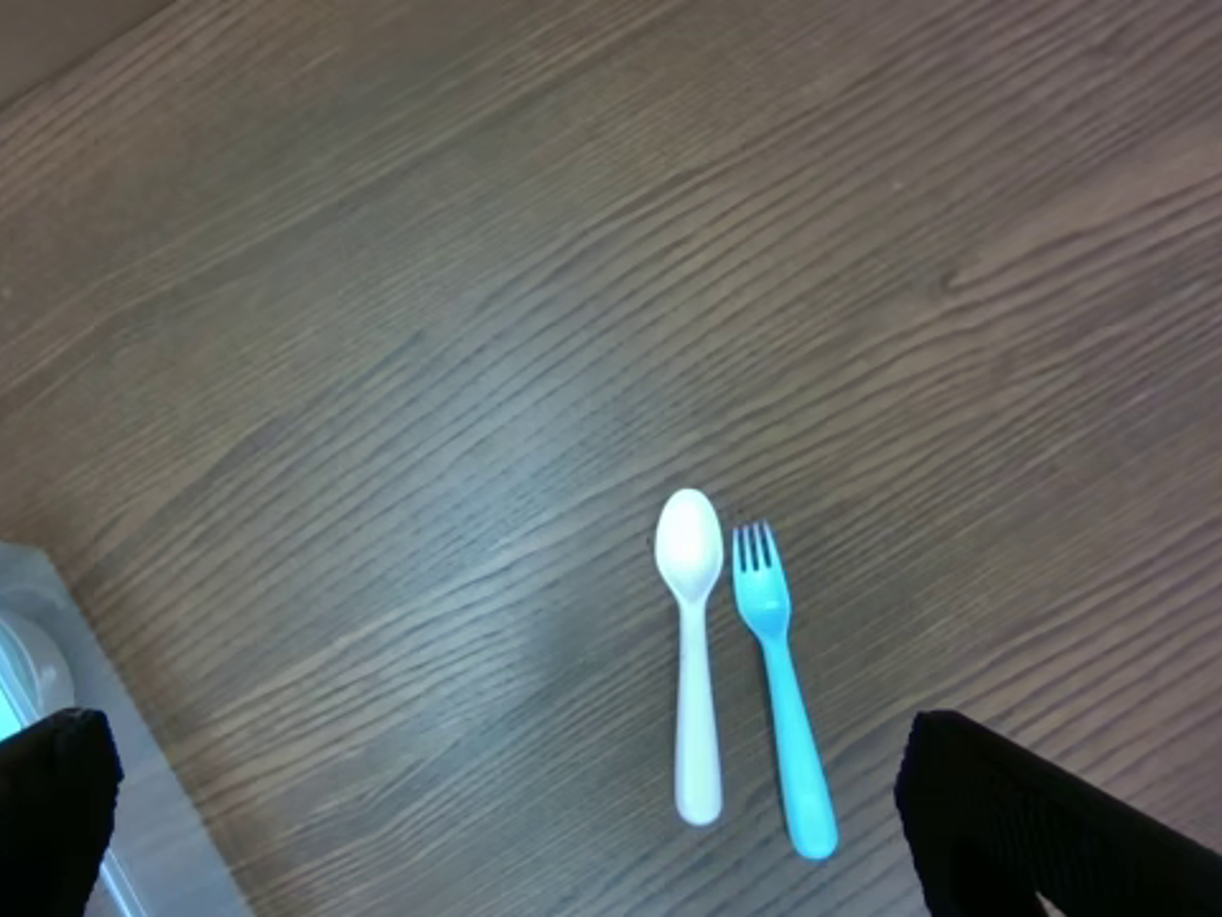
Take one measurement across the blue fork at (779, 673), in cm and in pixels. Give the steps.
Physical span ≈ 15.8 cm
Endpoints: (746, 525), (821, 858)
Span in pixels = √((821 - 746)² + (858 - 525)²) = 341 px
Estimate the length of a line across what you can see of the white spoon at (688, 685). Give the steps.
Physical span ≈ 15.8 cm
Endpoints: (688, 490), (688, 821)
Span in pixels = 821 - 490 = 331 px
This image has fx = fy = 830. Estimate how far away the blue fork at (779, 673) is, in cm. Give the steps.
Depth = focal length · physical span / span in pixels = 830 · 15.8 / 341 = 38.5 cm
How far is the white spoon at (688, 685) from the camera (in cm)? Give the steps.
Depth = focal length · physical span / span in pixels = 830 · 15.8 / 331 = 39.6 cm
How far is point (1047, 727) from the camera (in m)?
0.387
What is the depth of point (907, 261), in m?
0.422
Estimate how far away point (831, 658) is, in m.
0.402
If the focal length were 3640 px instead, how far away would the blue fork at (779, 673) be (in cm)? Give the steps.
Depth = focal length · physical span / span in pixels = 3640 · 15.8 / 341 = 168.7 cm
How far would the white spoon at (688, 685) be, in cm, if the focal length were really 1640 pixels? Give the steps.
Depth = focal length · physical span / span in pixels = 1640 · 15.8 / 331 = 78.3 cm
